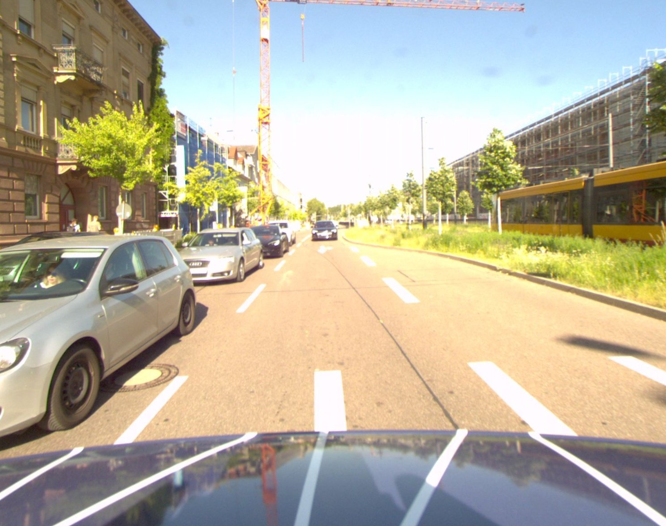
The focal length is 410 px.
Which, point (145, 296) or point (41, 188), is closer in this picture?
point (145, 296)

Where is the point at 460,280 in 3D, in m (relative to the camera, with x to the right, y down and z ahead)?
(3.27, 0.41, 10.71)

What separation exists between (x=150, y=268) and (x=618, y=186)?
17105 mm

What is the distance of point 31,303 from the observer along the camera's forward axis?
181 inches

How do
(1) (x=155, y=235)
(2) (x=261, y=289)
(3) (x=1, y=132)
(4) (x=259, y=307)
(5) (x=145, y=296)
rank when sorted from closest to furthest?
(5) (x=145, y=296)
(4) (x=259, y=307)
(2) (x=261, y=289)
(3) (x=1, y=132)
(1) (x=155, y=235)

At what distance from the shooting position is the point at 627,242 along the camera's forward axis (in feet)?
50.4

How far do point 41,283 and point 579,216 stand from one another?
2005 cm

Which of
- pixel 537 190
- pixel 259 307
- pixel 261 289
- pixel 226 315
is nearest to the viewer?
pixel 226 315

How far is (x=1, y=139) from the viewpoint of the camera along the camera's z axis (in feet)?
48.3

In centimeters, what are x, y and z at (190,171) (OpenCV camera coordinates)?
(-1129, -725, 3156)

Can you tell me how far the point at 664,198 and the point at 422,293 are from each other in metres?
10.5

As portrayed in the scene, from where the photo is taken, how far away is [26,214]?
1721 centimetres

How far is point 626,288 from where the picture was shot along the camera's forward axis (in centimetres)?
769

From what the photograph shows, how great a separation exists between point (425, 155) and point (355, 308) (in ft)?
90.4

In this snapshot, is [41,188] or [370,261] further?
[41,188]

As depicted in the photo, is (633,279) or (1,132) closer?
(633,279)

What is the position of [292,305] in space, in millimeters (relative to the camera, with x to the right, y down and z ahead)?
(-811, 827, 8209)

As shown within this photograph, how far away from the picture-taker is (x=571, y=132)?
69.9 metres

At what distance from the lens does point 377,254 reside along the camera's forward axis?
1857 centimetres

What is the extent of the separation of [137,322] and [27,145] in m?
16.8

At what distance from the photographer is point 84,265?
13.3ft

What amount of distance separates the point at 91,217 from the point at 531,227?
77.8 ft

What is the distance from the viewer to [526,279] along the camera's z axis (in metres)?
9.93
